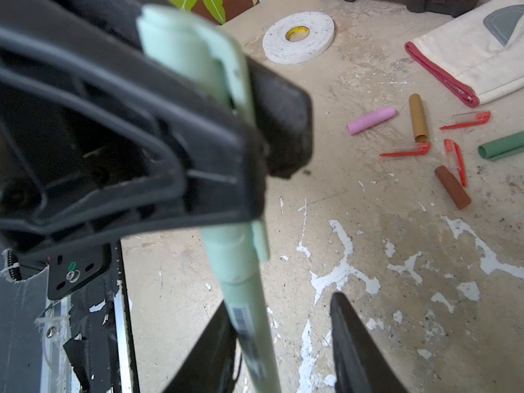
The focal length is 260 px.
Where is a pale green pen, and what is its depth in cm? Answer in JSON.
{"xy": [183, 42], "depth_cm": 4.6}
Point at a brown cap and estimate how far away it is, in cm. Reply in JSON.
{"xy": [459, 197], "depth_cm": 23.5}
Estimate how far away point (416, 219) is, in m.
0.243
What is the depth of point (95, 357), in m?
0.252
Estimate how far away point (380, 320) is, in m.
0.210
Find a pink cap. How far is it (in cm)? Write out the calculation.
Pixel: (372, 119)
Endpoints: (347, 130), (394, 108)
Size in pixels = √((394 − 347)² + (130 − 108)²) = 52 px
True size ≈ 5.9 cm
Depth = focal length × true size / size in pixels = 260 × 5.9 / 52 = 29.5 cm
